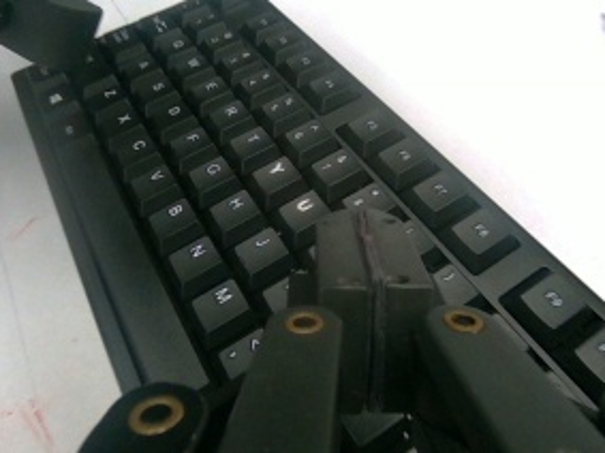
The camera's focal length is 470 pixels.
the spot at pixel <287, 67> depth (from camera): 7.7 inches.
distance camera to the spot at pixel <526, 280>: 5.3 inches.
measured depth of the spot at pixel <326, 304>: 3.0 inches.
